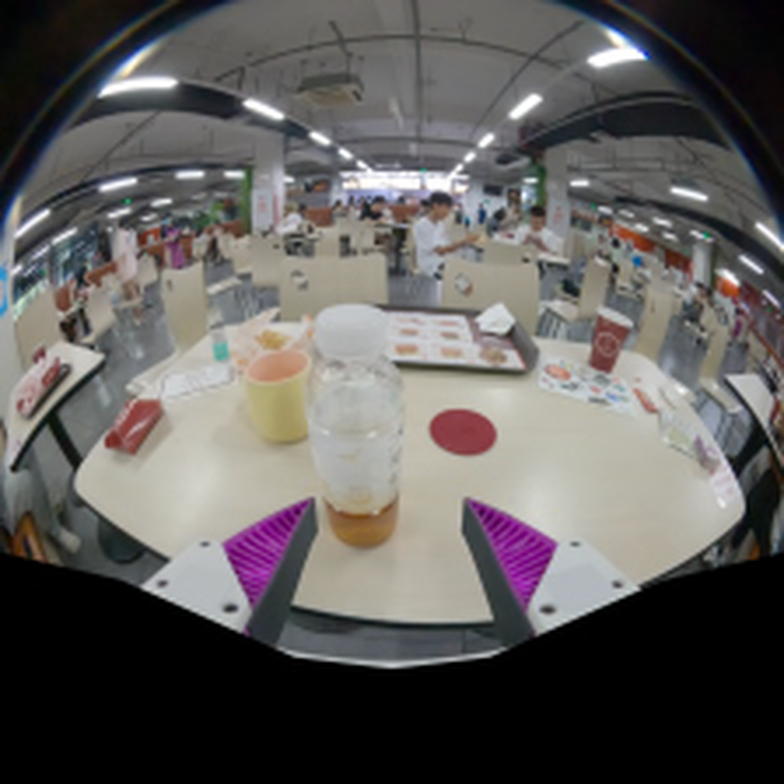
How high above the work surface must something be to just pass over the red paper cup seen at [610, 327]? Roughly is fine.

0.12 meters

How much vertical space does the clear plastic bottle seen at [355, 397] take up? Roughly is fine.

0.21 meters

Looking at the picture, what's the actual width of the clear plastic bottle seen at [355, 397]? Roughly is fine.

0.06 meters

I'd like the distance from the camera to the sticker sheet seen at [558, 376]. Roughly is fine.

0.52 meters

